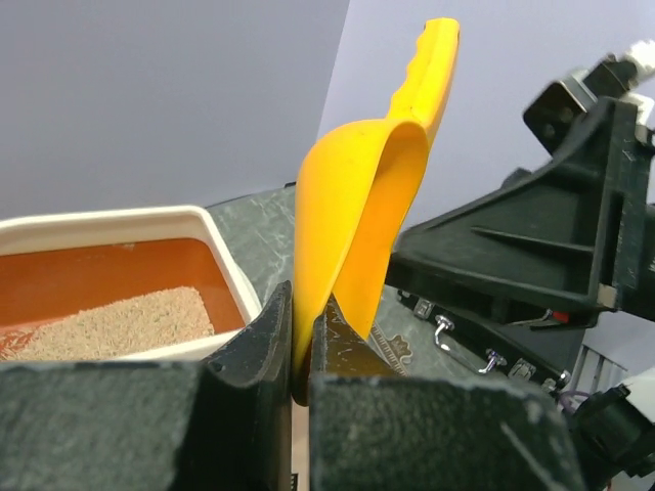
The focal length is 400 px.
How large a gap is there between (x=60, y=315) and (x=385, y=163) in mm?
538

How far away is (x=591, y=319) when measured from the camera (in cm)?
18.2

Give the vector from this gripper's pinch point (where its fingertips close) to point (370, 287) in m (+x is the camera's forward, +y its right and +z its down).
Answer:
(0.018, 0.025, -0.001)

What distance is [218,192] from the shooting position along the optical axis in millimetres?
864

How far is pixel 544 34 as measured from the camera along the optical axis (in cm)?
64.1

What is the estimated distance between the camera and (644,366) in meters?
0.713

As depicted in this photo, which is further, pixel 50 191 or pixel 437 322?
pixel 437 322

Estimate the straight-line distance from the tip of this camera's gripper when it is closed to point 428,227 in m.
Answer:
0.068

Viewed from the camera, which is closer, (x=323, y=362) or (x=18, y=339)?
(x=323, y=362)

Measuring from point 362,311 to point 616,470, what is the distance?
1.738 ft

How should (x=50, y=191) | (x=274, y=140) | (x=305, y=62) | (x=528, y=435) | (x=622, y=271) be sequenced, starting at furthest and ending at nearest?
(x=274, y=140) > (x=305, y=62) > (x=50, y=191) > (x=622, y=271) > (x=528, y=435)

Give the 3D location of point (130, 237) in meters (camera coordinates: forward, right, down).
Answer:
(0.526, -0.258, -0.014)

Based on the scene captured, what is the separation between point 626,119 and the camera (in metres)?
0.180

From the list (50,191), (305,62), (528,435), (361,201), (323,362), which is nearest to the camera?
(528,435)

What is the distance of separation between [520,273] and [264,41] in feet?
2.329

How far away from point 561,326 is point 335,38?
823 millimetres

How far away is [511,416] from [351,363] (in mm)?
50

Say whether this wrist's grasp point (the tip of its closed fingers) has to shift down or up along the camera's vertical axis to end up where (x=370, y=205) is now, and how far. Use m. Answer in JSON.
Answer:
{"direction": "up", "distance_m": 0.037}

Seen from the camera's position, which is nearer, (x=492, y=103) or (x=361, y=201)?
(x=361, y=201)

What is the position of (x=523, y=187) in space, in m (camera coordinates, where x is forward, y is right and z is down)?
(0.184, 0.091, -0.028)

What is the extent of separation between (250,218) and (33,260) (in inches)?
16.79

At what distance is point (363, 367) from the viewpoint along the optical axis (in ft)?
0.255

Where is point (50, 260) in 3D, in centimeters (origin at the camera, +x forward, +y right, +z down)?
(49.4, -34.3, 1.5)

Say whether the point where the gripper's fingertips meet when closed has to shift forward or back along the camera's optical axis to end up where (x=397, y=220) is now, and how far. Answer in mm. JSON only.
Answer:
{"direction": "forward", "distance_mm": 35}

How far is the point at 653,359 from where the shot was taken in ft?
2.297

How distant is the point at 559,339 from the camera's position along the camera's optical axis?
0.663 meters

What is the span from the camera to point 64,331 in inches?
20.21
